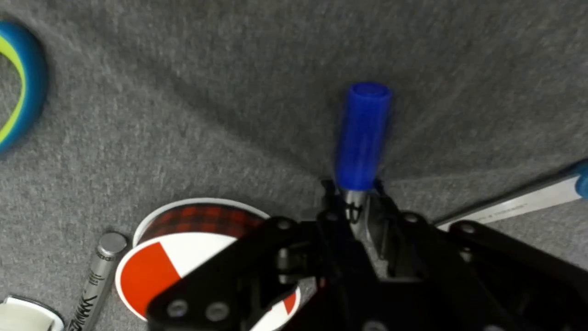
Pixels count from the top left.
object length the blue cap near [370, 94]:
5 cm
proximity winner the blue cap near [370, 94] vs the marker near [111, 247]:
The blue cap
the blue cap near [370, 94] real width:
2 cm
